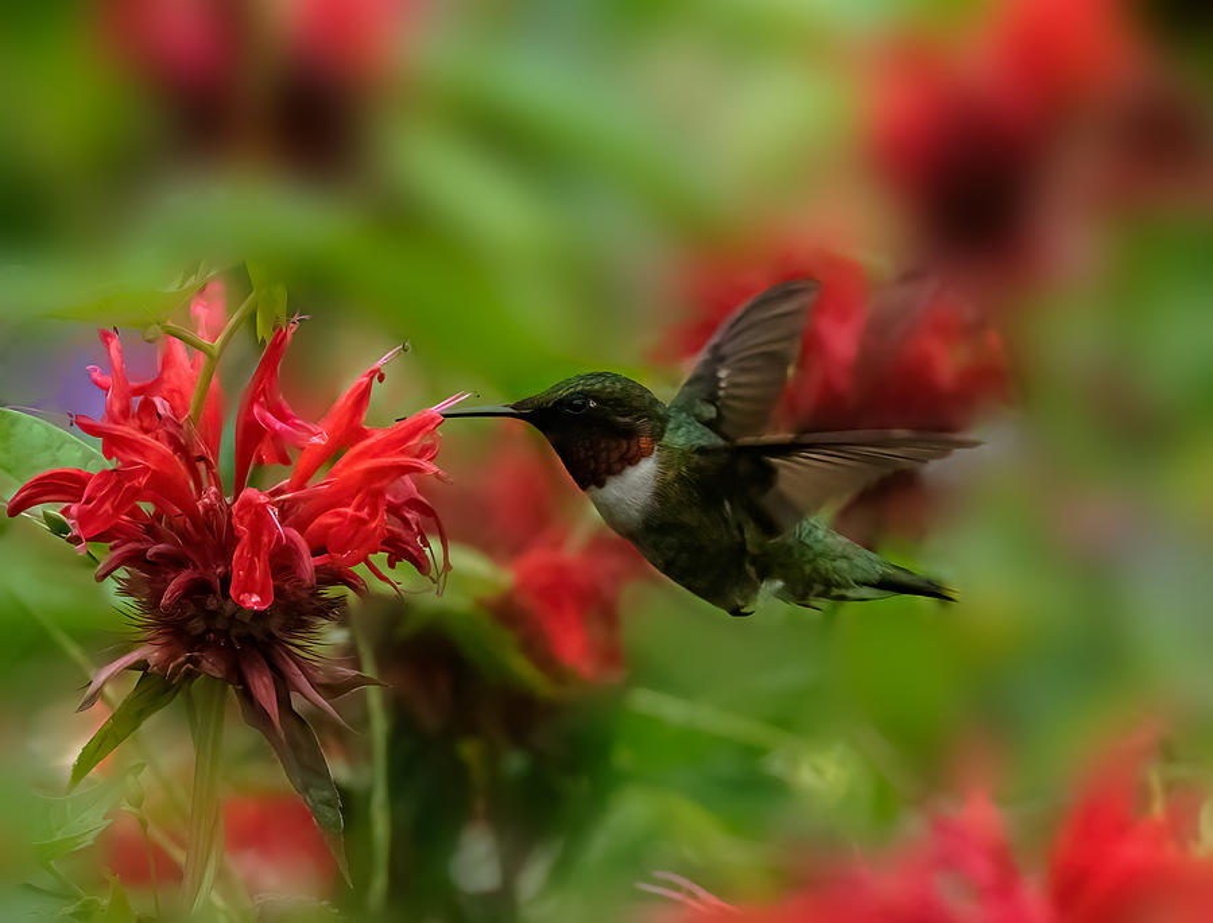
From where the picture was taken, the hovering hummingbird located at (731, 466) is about 36.3 cm away.
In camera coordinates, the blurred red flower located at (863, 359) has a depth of 41.5 cm.
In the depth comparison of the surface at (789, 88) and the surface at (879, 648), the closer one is the surface at (879, 648).
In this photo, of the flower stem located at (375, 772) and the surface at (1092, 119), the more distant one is the surface at (1092, 119).
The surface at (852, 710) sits 41.7 cm from the camera.
